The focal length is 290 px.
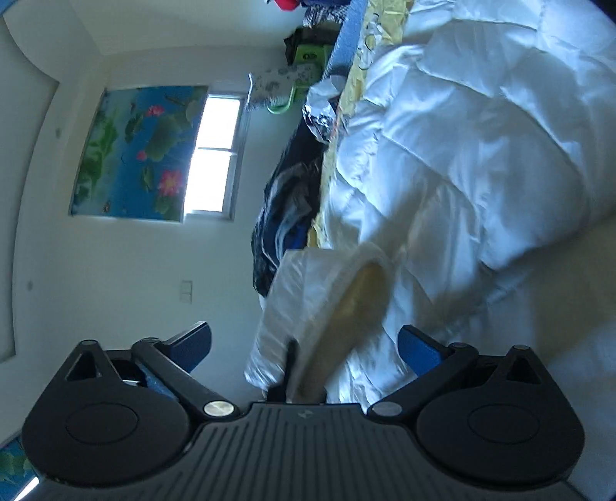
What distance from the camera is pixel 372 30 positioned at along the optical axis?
1.083 feet

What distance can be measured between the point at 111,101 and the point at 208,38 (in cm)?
108.3

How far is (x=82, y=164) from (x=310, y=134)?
7.561 feet

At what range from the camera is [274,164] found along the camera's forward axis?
7.052 ft

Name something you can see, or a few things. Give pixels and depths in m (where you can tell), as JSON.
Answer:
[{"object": "yellow bedspread", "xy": [349, 96], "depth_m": 0.460}, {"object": "cuff", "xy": [320, 308]}]

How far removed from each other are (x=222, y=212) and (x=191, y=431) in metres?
2.191

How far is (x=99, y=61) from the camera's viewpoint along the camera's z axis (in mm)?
1853

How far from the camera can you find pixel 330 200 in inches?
12.67

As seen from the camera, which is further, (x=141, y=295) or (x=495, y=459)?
(x=141, y=295)

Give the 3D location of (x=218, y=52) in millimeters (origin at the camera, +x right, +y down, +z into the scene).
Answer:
(-807, -1923, 2094)

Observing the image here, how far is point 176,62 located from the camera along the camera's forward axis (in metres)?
2.034

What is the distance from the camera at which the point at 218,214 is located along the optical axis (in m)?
2.110

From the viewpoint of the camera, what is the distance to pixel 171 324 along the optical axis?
6.647 ft

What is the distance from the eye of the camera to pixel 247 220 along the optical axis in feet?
6.978

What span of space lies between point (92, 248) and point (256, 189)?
149.0 centimetres

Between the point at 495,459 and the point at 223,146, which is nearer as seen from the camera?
the point at 495,459

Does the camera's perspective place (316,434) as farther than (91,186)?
No

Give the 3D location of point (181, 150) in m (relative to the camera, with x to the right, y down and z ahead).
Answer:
(-0.991, -0.867, 2.048)
